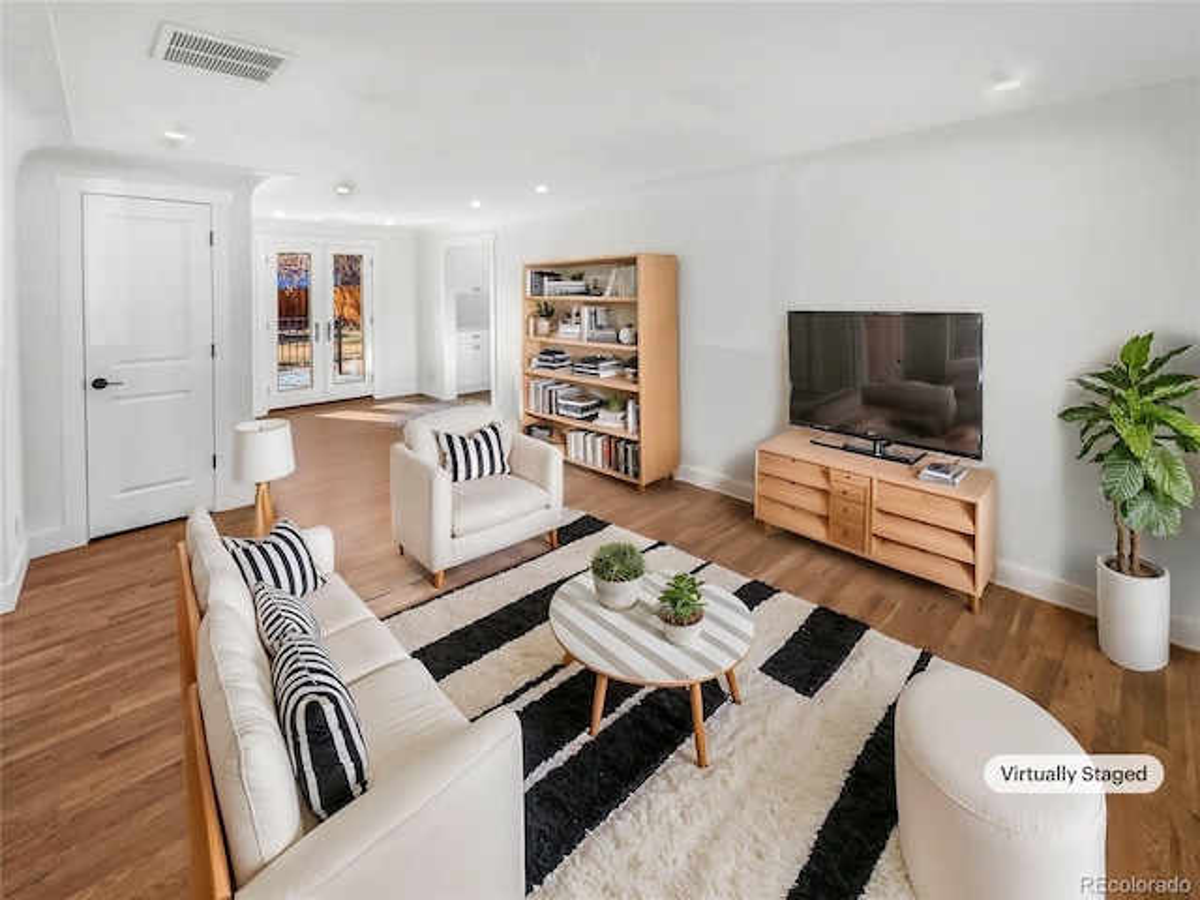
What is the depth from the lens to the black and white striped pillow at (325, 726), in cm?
123.9
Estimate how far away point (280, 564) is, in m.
2.221
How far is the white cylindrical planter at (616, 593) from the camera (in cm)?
226.6
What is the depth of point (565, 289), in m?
5.299
